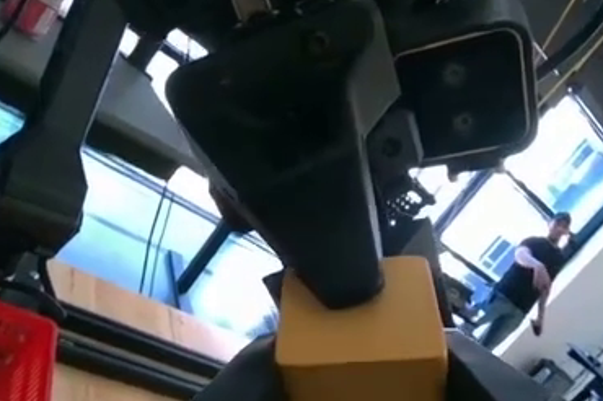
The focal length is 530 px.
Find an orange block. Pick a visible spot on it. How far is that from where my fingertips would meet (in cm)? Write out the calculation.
Where the fingertips would meet: at (358, 356), depth ≈ 10.9 cm
Orange block: at (362, 354), depth ≈ 9.4 cm
Forward = object depth - fingertip depth = 9.4 - 10.9 = -1.5 cm
Right of the fingertips ≈ -0.1 cm
Down from the fingertips ≈ -0.3 cm
Total distance = sqrt(forward^2 + right^2 + down^2) = sqrt((-1.5)^2 + (-0.1)^2 + (-0.3)^2) = 1.5 cm
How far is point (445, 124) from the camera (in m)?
0.198
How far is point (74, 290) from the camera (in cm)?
62.1
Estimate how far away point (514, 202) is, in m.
3.802
